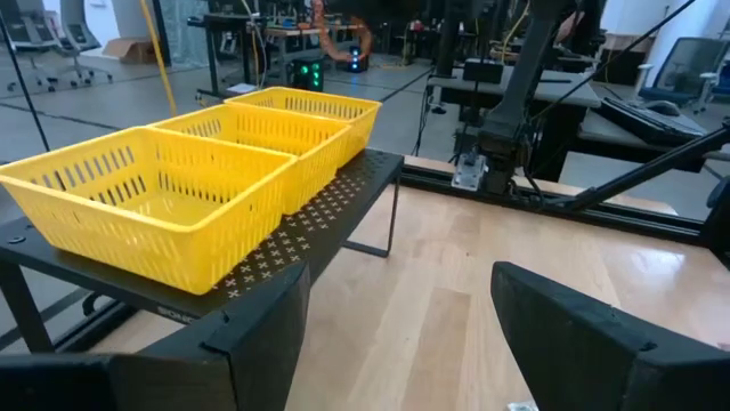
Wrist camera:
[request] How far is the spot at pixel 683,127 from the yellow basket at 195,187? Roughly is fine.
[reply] 1.16m
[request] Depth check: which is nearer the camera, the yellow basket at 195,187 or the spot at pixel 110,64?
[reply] the yellow basket at 195,187
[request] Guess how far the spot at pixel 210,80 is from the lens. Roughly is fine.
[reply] 4.93m
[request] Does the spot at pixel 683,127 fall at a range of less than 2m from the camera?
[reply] yes
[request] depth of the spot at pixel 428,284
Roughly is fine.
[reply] 0.49m
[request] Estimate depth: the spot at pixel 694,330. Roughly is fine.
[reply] 0.44m
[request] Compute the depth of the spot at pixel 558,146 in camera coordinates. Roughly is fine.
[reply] 1.01m
